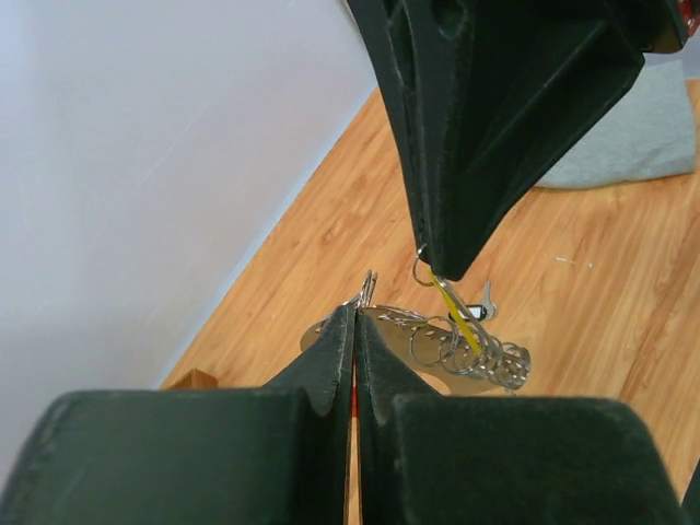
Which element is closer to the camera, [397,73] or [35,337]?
[397,73]

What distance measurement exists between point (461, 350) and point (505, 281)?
37.2 cm

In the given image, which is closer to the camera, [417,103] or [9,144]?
[417,103]

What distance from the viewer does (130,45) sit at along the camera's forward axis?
2.023 feet

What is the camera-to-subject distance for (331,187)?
0.811 meters

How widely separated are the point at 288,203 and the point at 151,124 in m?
0.287

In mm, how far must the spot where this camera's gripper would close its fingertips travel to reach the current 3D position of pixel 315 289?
544

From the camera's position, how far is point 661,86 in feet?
1.736

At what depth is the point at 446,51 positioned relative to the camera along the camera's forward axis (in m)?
0.092

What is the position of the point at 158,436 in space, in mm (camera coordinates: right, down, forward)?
(-15, 13, 32)

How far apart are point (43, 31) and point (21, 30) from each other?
2.3cm

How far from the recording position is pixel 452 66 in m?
0.094

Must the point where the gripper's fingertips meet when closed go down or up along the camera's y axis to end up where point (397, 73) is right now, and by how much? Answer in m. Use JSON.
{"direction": "up", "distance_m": 0.068}

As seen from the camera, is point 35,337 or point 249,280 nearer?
point 35,337

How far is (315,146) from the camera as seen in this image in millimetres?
875

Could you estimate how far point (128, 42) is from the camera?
61.3 centimetres

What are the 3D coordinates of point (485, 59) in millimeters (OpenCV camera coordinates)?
(30, -49, 100)

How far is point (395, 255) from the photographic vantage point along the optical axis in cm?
63.9

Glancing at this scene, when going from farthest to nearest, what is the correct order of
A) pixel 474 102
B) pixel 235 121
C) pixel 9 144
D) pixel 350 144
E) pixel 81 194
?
pixel 350 144, pixel 235 121, pixel 81 194, pixel 9 144, pixel 474 102

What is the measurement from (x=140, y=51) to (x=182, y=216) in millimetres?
255

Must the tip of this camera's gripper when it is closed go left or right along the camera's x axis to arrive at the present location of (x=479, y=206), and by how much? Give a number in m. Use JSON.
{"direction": "right", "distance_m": 0.037}

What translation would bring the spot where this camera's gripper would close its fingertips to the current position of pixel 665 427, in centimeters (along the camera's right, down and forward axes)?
(27.1, 12.2, 22.0)

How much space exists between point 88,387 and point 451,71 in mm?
802

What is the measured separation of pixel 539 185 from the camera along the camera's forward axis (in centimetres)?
55.6

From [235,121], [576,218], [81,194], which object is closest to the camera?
[576,218]

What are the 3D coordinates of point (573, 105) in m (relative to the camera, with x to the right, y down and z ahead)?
(0.063, -0.047, 0.122)

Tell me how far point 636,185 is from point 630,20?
0.476 metres
